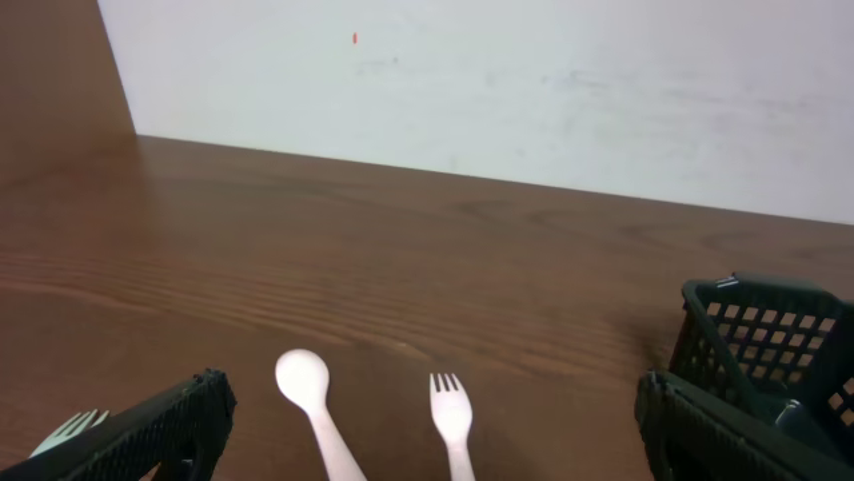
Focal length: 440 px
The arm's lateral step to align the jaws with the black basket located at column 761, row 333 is 9 inches right.
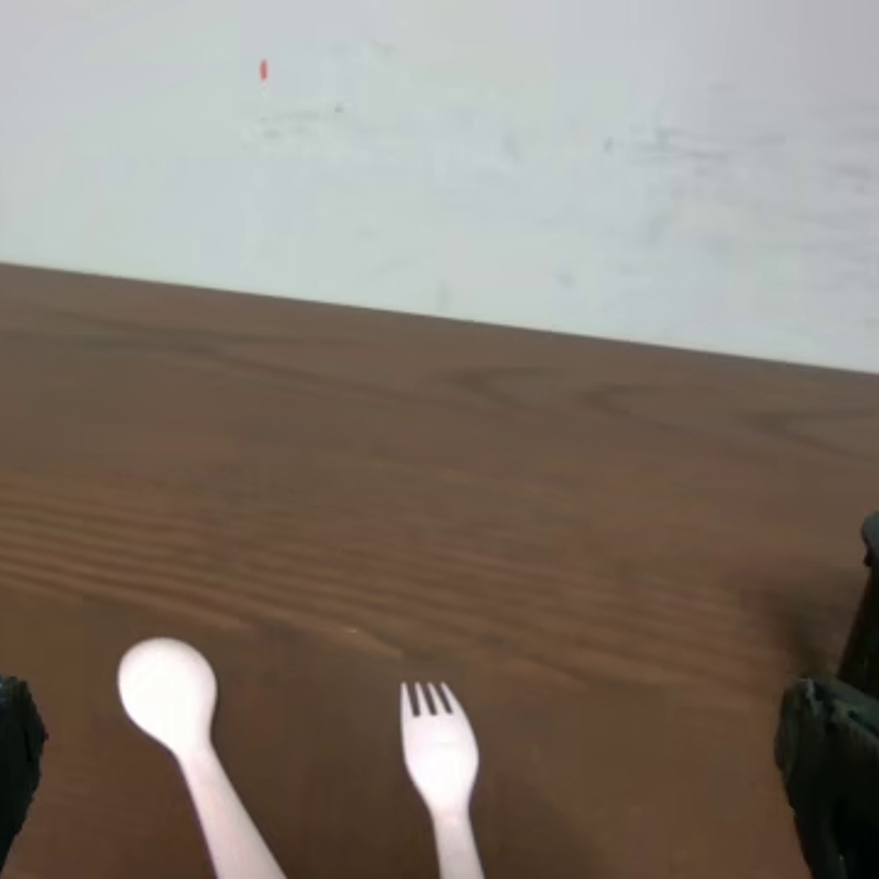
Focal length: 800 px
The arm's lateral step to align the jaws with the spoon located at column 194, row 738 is 3 inches left.
